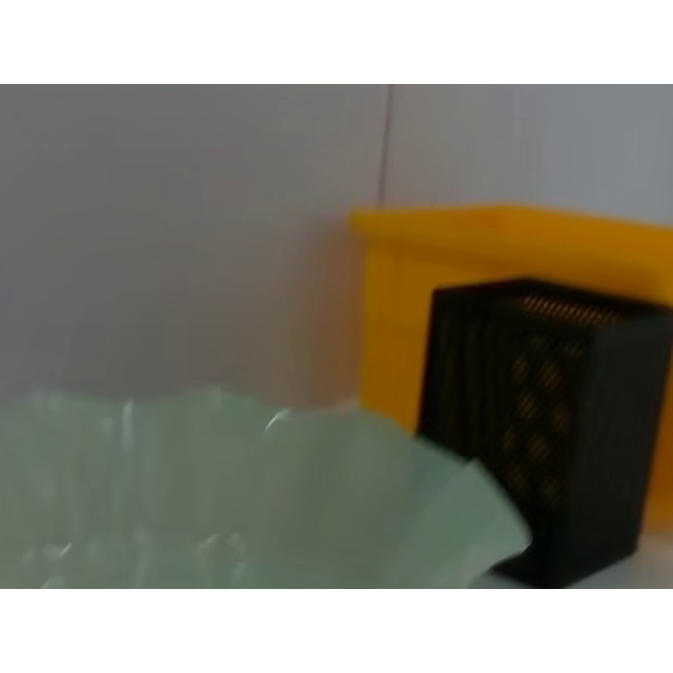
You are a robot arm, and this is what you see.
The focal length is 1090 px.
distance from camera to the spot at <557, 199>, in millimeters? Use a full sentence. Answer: The spot at <557, 199> has a depth from the camera of 810 millimeters.
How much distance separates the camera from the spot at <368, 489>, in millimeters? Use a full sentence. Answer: Judging by eye, the spot at <368, 489> is 418 millimeters from the camera.
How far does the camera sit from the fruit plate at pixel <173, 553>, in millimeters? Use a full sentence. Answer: The image puts the fruit plate at pixel <173, 553> at a depth of 425 millimeters.
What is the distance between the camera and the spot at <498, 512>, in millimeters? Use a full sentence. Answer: Seen from the camera, the spot at <498, 512> lies at a depth of 364 millimeters.
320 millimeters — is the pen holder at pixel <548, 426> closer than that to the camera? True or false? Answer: false
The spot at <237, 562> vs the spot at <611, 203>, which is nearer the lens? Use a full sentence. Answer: Of the spot at <237, 562> and the spot at <611, 203>, the lower depth value goes to the spot at <237, 562>.
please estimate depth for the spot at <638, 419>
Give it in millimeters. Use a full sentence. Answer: The estimated depth of the spot at <638, 419> from the camera is 440 millimeters.
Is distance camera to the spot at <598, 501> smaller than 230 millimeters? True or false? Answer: false
